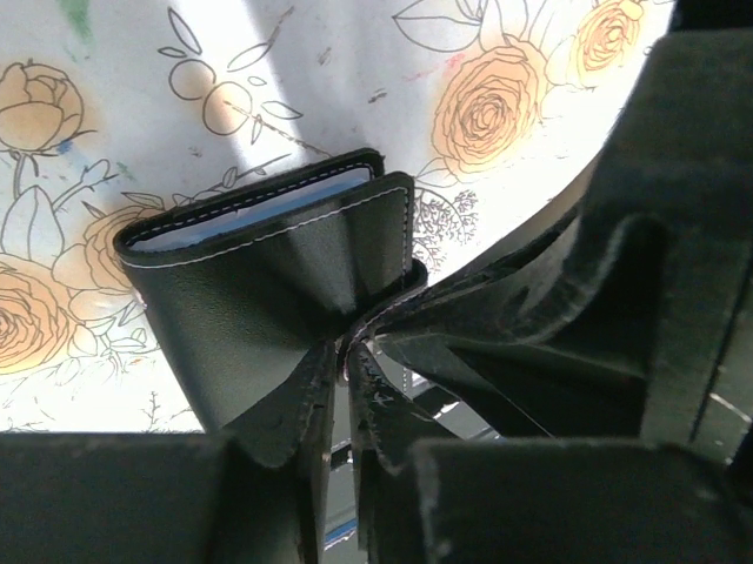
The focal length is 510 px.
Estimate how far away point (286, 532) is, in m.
0.06
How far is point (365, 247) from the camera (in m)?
0.14
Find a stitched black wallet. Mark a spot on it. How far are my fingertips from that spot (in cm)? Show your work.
Where the fingertips would meet: at (339, 351), depth ≈ 14.9 cm
Stitched black wallet: at (262, 267), depth ≈ 12.6 cm
Forward = object depth - fingertip depth = 12.6 - 14.9 = -2.3 cm
Right of the fingertips ≈ -1.9 cm
Down from the fingertips ≈ -2.4 cm
Distance = √(forward² + right² + down²) = √((-2.3)² + (-1.9)² + (-2.4)²) = 3.8 cm
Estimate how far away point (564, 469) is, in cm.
3.2
